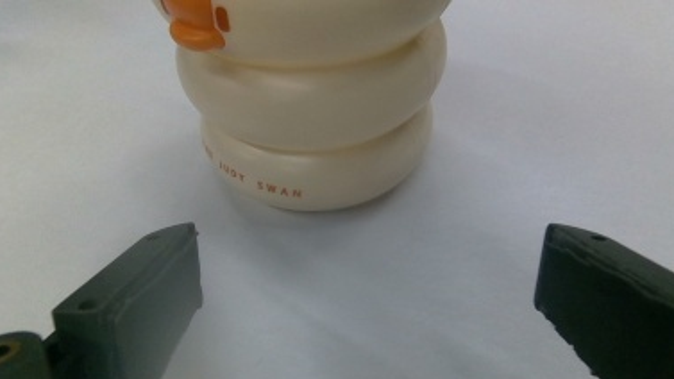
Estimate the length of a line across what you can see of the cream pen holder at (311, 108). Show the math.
Physical size ≈ 8.4 cm
Edge pixels: (193, 105), (429, 105)
Size in the image = 429 - 193 = 236 px
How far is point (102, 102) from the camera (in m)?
0.22
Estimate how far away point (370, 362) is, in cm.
12.3
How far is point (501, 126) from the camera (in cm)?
19.7
